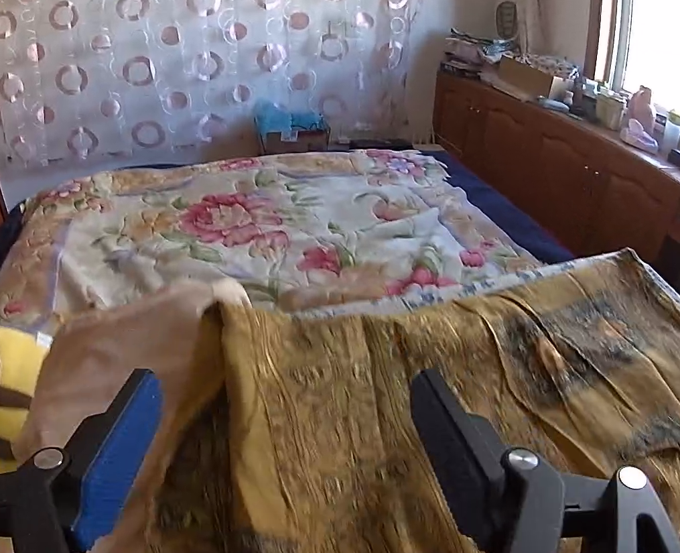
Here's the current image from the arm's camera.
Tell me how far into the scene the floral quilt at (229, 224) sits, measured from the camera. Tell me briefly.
39.9 inches.

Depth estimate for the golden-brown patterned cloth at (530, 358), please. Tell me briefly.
12.3 inches or so.

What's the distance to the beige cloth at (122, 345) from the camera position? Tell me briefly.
Roughly 9.8 inches from the viewpoint.

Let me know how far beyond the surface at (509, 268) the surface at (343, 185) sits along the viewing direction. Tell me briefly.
10.8 inches.

